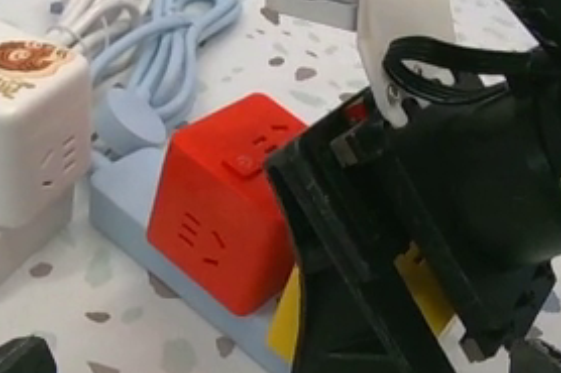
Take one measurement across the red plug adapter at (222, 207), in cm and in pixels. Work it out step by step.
True size ≈ 7.9 cm
Opposite edges: (215, 297), (232, 106)
Apparent size = √((232 - 215)² + (297 - 106)²) = 192 px
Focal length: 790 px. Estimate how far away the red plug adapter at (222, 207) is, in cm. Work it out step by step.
Distance from the camera = focal length × true size / apparent size = 790 × 7.9 / 192 = 32.5 cm
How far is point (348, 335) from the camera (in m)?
0.277
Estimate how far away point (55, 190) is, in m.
0.328
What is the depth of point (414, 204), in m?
0.241
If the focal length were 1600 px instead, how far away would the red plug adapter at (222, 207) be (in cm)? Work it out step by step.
Distance from the camera = focal length × true size / apparent size = 1600 × 7.9 / 192 = 65.8 cm
